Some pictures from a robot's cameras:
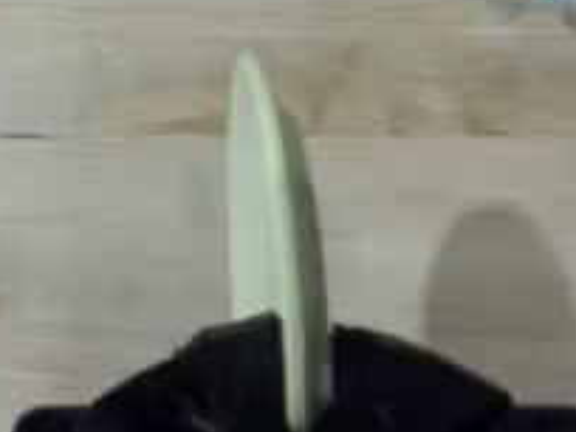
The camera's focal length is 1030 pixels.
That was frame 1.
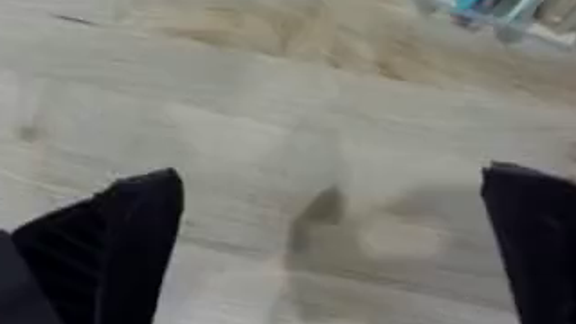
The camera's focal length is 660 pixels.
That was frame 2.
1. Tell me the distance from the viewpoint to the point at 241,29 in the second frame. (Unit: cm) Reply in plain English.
That's 45.6 centimeters.
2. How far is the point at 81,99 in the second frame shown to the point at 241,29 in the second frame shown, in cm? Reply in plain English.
About 12.0 centimeters, straight-line.
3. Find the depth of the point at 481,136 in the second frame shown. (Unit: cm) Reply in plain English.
Around 43.2 centimeters.
